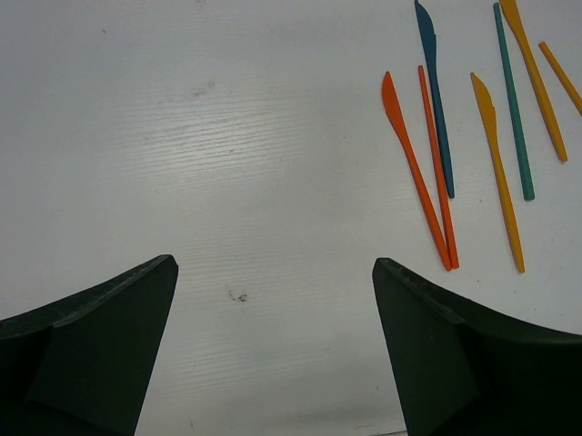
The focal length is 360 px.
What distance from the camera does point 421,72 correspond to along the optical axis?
1.052 ft

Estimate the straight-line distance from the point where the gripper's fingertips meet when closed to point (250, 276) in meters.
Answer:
0.163

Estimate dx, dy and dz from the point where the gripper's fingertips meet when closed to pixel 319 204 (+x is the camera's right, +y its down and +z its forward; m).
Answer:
(0.034, -0.033, 0.163)

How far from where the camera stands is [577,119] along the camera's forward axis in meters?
0.326

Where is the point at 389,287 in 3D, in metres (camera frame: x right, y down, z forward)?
(0.037, 0.023, 0.129)

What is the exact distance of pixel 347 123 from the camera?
0.317 meters

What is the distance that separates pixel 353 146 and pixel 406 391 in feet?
0.785

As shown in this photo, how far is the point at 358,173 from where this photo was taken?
31.5 cm

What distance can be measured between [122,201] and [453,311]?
289 mm

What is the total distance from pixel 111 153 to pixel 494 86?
1.150ft

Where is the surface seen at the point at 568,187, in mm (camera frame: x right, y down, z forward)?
(259, -33, 322)

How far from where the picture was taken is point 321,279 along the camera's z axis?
1.016ft

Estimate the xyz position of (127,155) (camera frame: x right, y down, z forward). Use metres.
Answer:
(-0.139, -0.059, 0.308)

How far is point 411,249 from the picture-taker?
314 mm

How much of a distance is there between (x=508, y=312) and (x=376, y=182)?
6.56 inches

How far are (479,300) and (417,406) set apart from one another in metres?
0.252

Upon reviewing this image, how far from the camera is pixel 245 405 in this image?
303 mm

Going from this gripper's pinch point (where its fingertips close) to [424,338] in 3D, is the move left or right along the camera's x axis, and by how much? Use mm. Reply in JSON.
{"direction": "right", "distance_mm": 43}

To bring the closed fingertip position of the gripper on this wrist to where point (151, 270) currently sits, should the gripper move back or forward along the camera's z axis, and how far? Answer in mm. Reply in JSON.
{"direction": "back", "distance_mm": 24}

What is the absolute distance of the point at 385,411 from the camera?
0.307 m

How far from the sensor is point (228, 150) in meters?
0.311

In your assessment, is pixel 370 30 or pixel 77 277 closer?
pixel 77 277

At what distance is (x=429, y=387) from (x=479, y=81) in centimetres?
32.0
